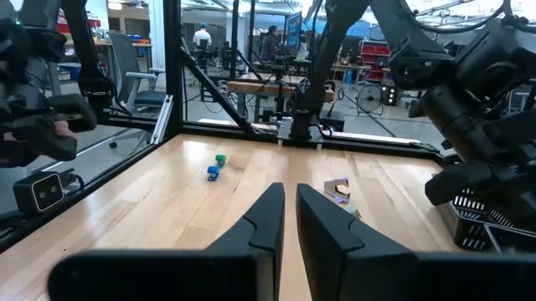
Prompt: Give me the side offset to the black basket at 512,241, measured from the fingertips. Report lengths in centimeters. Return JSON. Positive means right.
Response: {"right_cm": 29.9}

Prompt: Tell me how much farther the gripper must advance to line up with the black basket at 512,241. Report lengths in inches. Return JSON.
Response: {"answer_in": 7.1}

